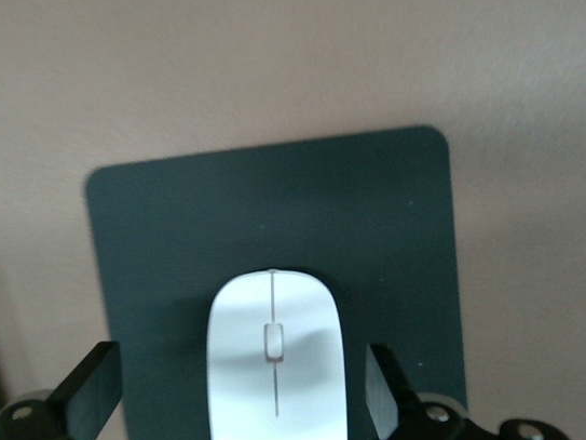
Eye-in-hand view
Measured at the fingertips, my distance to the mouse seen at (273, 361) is 1.5 centimetres.
